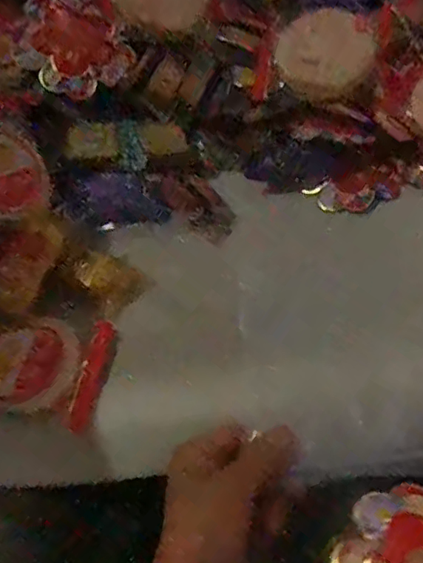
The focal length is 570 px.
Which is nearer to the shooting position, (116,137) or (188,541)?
(188,541)

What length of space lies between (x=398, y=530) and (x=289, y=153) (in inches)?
12.33

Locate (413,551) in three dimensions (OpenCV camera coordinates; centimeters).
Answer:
(11.1, 14.9, 30.1)

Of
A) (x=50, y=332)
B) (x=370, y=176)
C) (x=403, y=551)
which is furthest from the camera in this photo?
(x=370, y=176)

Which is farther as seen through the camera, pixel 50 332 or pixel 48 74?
pixel 48 74

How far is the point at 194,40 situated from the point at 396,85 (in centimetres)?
17.4

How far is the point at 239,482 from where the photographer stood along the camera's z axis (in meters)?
0.350

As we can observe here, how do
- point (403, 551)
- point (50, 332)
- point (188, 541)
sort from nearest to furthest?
point (403, 551) < point (188, 541) < point (50, 332)

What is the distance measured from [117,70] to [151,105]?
0.039 m

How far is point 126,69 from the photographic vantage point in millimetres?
503

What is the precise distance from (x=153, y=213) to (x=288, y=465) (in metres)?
0.240

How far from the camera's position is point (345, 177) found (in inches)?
19.08

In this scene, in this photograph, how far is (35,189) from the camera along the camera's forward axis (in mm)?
469

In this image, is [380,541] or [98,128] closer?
[380,541]

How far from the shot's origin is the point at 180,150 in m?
0.502

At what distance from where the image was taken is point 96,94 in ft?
1.624

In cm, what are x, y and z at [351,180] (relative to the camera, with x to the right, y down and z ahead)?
(11.7, -8.3, 48.3)

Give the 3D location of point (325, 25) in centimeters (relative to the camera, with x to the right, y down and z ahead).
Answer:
(9.7, -21.6, 50.5)

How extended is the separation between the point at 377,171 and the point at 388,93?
6.6 centimetres

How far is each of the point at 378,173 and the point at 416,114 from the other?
5.5 centimetres

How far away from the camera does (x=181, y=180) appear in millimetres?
498

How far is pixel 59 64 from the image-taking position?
0.485 metres

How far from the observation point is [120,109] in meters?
0.497
